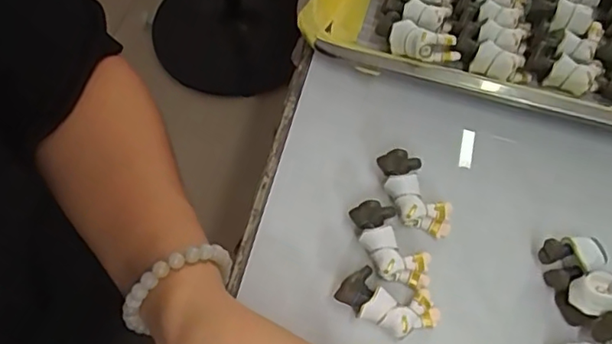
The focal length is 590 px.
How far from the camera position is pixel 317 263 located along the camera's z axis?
314 millimetres

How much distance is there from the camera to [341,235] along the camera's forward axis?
1.046 feet

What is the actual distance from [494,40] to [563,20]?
49mm

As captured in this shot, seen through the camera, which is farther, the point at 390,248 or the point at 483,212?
the point at 483,212

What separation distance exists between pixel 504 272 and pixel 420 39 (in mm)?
142

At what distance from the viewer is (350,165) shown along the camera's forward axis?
1.129 ft

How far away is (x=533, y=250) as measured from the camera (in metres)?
0.313

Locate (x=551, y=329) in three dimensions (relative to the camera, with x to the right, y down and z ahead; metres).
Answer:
(0.124, 0.080, 0.295)

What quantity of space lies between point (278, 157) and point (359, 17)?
0.114 meters

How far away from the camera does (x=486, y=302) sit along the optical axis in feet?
0.999

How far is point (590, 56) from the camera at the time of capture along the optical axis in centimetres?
36.4

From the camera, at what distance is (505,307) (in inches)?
11.93

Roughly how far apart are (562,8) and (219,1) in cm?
130.3

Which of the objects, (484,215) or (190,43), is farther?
(190,43)

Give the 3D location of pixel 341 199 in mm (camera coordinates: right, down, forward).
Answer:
(20, 16, 331)

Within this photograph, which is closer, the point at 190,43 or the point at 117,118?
the point at 117,118

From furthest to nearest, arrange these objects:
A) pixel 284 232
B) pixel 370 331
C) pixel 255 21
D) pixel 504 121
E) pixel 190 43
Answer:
pixel 190 43 → pixel 255 21 → pixel 504 121 → pixel 284 232 → pixel 370 331

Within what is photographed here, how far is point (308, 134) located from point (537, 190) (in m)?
0.139

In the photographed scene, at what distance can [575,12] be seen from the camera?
367 millimetres

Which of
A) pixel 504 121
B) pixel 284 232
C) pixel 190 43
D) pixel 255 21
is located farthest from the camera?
pixel 190 43

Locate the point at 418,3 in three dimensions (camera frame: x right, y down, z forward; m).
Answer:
(0.073, -0.109, 0.377)

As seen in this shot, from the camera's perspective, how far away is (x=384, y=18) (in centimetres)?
38.0

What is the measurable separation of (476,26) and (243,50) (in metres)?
1.311
